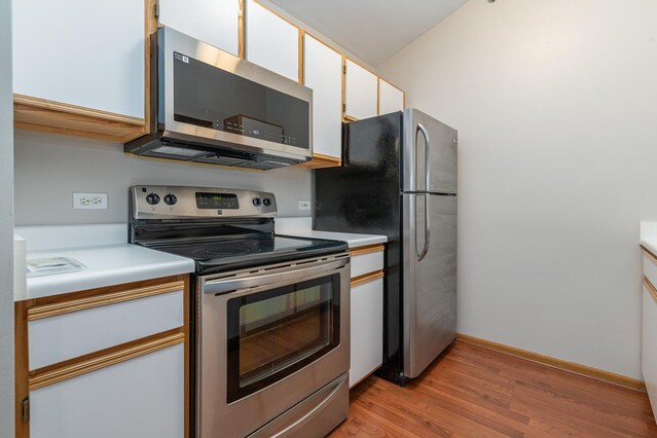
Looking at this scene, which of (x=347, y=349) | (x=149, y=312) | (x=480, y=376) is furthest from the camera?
(x=480, y=376)

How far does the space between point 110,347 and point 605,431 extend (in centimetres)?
218

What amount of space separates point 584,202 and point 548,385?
1176mm

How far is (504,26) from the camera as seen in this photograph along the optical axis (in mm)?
2378

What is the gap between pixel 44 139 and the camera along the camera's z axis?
1.27 metres

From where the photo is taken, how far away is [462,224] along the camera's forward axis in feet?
8.46

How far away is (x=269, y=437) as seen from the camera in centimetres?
126

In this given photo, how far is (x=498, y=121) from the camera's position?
2.41 metres

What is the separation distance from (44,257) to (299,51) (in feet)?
5.02

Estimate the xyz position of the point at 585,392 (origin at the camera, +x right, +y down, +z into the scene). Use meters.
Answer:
(1.52, 1.03, 1.90)

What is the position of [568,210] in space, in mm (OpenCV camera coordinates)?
(1592, -58, 2138)

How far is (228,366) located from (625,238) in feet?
7.67

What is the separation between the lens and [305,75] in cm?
187

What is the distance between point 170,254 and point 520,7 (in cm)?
279

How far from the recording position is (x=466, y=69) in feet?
8.41

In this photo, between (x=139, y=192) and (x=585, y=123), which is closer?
(x=139, y=192)

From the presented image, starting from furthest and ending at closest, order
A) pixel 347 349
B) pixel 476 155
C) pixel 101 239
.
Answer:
pixel 476 155 → pixel 347 349 → pixel 101 239

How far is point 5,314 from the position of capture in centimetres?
57

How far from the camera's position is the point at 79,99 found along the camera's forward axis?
1.09 m

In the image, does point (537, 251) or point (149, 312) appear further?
point (537, 251)

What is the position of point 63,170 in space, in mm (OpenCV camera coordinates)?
(-1088, -200, 1315)

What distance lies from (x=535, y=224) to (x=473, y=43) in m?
1.47

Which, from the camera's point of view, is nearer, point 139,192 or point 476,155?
point 139,192
